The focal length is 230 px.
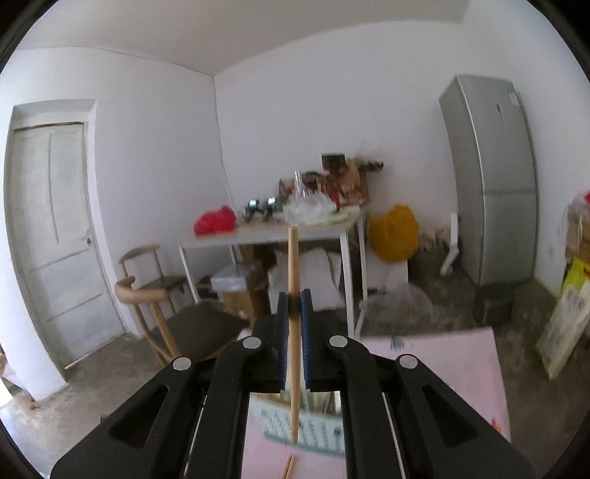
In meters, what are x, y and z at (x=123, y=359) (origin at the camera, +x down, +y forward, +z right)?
(0.865, 1.176, -1.254)

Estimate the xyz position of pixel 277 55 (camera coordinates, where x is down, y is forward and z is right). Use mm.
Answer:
(-2209, 1986, -177)

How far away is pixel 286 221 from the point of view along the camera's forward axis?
3.955 feet

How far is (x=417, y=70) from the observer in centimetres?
147.2

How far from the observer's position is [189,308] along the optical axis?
41.15 inches

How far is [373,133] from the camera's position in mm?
1848

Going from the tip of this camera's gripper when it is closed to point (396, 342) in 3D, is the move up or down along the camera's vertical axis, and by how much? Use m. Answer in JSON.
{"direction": "down", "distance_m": 0.220}

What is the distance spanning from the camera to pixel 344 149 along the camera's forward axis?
6.542ft

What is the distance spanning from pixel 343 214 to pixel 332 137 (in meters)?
1.299

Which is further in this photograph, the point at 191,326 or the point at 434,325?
the point at 434,325

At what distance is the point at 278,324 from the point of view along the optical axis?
9.0 centimetres

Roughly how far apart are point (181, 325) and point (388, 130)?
7.147ft

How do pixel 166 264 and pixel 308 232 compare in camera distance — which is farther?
pixel 166 264

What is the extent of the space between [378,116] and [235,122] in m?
1.641

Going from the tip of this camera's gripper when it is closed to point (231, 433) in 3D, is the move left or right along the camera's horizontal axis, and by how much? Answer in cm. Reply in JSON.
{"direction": "left", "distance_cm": 1.6}

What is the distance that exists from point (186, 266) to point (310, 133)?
1.689 meters

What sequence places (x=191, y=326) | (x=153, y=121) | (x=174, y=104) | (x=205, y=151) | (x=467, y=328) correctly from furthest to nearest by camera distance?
(x=205, y=151)
(x=174, y=104)
(x=153, y=121)
(x=467, y=328)
(x=191, y=326)

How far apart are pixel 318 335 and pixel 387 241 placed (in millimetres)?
1677

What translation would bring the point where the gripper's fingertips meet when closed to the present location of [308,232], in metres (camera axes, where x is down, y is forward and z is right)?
(-0.086, 0.876, 0.073)

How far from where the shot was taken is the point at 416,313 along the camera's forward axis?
3.898ft

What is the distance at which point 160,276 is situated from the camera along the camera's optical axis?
5.667ft

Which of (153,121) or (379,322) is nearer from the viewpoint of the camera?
(379,322)

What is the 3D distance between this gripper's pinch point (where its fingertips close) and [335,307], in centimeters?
158.0

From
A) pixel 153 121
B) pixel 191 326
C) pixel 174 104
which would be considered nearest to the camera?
pixel 191 326

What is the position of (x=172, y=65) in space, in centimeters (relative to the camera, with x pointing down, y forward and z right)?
(-207.2, 174.0, -138.6)

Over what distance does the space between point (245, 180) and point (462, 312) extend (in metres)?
2.466

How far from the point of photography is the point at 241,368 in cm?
6.4
